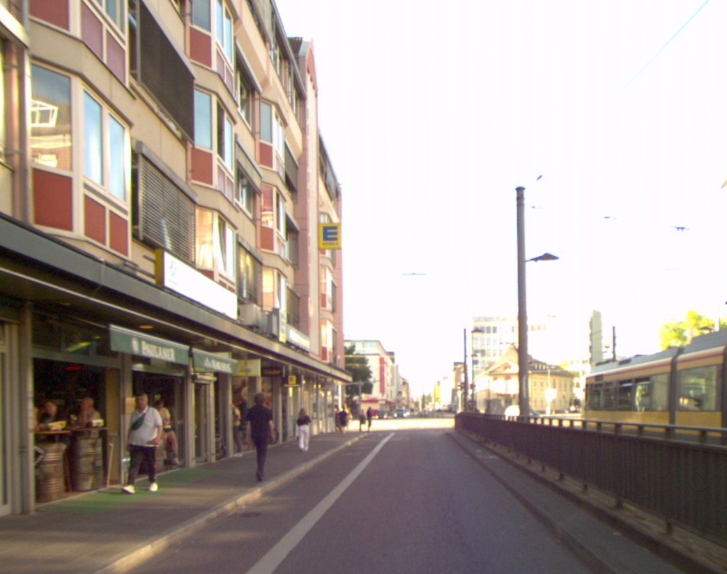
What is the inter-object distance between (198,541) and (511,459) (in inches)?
315

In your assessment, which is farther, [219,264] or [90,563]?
[219,264]

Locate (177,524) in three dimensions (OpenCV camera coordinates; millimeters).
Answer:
(-2645, 3394, 8859)

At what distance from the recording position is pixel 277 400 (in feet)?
83.3

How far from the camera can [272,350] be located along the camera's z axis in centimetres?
1945

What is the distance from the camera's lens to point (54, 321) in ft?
32.1

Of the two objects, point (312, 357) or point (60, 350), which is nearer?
point (60, 350)

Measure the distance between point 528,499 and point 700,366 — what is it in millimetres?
10621

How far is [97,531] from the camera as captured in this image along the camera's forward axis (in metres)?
8.37

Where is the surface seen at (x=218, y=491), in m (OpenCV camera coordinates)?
(-2.83, 4.03, 12.25)

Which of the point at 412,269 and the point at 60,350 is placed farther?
the point at 412,269

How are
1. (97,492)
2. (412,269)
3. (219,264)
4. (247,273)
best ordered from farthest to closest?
1. (412,269)
2. (247,273)
3. (219,264)
4. (97,492)

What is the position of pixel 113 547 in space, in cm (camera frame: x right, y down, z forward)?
(-297, 311, 741)

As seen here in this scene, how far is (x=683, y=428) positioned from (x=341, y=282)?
28.4 meters

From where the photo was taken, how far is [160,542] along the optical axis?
7661 millimetres

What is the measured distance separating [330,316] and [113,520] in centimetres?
2797

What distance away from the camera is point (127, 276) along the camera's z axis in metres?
11.6

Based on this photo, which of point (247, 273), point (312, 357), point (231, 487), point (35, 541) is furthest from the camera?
point (312, 357)

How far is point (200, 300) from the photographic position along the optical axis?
1329cm

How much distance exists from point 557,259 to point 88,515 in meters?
10.9

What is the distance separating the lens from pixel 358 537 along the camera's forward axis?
25.9 ft

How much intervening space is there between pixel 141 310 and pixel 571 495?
758cm

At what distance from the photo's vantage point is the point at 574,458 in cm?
831
